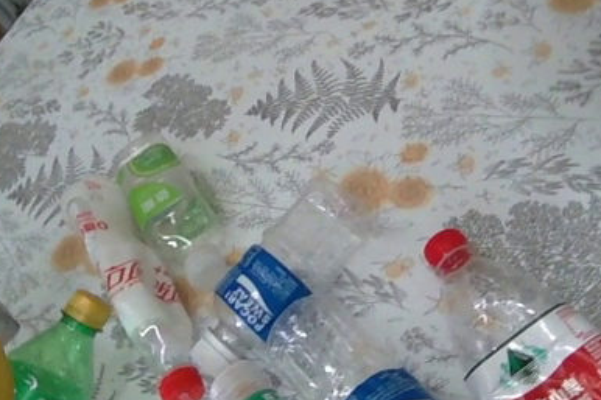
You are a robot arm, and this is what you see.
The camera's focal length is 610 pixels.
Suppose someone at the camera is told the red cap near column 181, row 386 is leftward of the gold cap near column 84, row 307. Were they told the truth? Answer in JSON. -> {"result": "no"}
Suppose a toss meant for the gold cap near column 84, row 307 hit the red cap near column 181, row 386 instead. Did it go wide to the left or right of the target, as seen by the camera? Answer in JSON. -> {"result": "right"}
